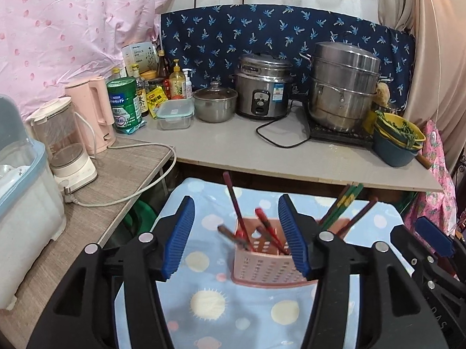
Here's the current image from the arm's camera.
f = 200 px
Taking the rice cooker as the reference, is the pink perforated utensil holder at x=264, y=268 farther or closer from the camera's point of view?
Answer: closer
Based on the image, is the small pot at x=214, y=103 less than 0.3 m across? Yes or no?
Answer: Yes.
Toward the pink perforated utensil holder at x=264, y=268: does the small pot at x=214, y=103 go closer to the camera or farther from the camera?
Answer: closer
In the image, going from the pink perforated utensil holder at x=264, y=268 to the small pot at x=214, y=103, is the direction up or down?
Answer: up
